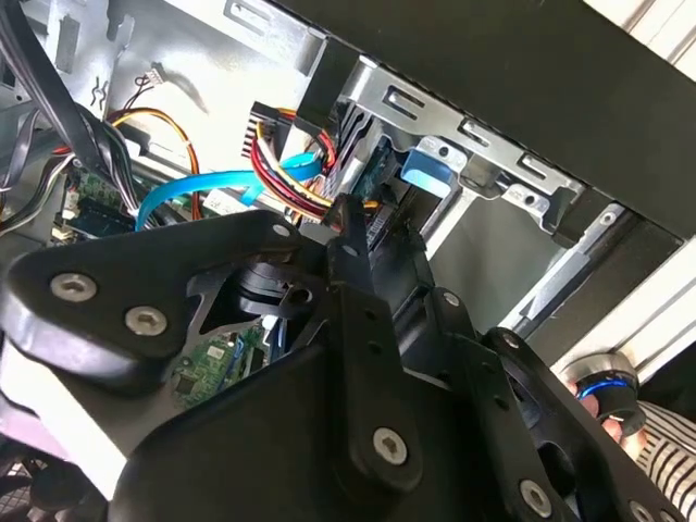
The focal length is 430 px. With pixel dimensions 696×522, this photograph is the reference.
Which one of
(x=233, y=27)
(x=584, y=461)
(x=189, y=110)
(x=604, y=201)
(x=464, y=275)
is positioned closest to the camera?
(x=584, y=461)

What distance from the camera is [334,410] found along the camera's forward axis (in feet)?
0.229

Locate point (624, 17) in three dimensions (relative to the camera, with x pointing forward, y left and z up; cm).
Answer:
(26.8, -17.5, 15.1)

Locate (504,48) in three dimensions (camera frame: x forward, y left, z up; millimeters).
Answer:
(111, -41, 55)

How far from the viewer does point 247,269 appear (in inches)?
3.90

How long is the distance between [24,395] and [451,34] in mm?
119

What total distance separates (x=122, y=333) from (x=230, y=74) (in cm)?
25.4

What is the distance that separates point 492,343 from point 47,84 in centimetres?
18.0

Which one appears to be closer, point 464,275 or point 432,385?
point 432,385

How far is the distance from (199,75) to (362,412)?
27.2 centimetres

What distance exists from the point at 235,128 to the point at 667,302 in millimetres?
394

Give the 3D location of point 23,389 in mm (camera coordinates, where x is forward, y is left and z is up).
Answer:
(67, 51, -21)

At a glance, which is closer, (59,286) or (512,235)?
(59,286)

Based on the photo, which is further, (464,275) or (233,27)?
(464,275)

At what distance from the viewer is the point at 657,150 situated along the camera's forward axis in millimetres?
126

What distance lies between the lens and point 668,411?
2.106 ft

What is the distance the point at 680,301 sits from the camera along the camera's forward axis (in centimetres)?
38.0

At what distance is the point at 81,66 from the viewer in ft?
0.717

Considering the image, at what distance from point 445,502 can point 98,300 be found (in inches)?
2.44

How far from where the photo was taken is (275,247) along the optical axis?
0.104m

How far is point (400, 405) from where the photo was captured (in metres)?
0.072

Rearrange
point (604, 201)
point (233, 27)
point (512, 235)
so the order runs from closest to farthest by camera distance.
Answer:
point (233, 27)
point (604, 201)
point (512, 235)

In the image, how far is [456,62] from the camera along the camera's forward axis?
0.112 metres
